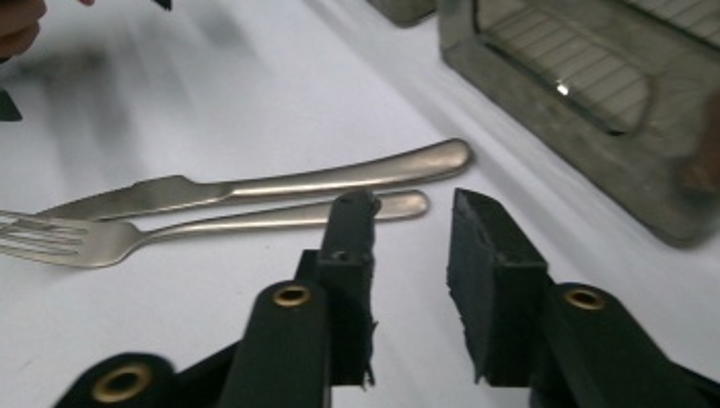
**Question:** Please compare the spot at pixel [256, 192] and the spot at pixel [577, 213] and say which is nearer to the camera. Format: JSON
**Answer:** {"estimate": "spot at pixel [577, 213]"}

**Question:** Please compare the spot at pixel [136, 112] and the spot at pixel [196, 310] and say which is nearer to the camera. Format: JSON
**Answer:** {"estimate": "spot at pixel [196, 310]"}

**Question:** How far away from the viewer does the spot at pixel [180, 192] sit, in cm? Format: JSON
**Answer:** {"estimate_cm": 21.2}

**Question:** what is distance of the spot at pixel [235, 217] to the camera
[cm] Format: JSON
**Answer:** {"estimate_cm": 19.6}

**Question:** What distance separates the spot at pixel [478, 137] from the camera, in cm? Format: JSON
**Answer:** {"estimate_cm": 20.0}

